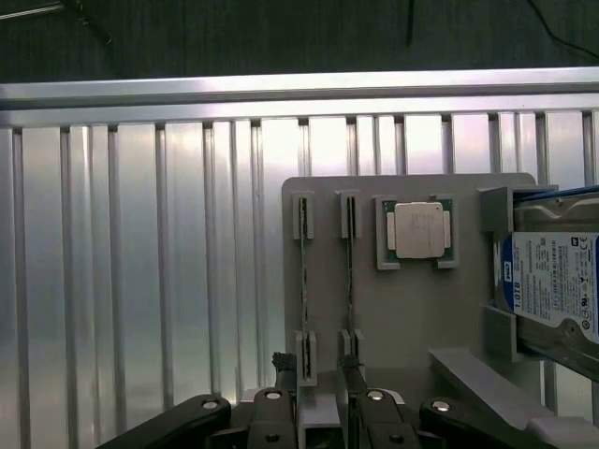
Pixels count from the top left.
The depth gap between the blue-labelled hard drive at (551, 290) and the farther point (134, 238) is eight centimetres.
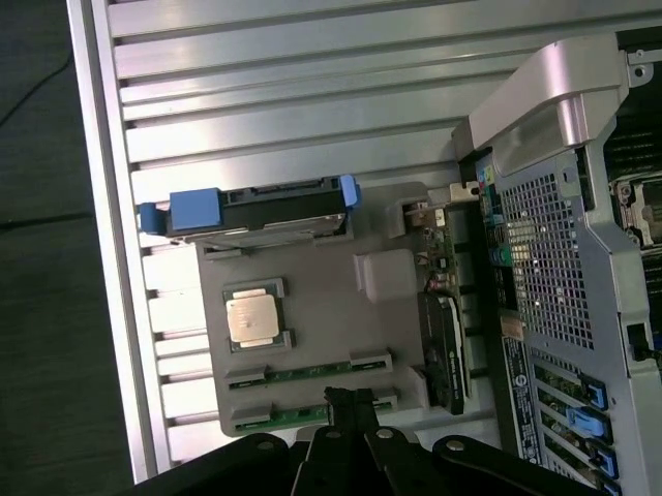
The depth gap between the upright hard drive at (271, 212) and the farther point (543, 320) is seven centimetres.
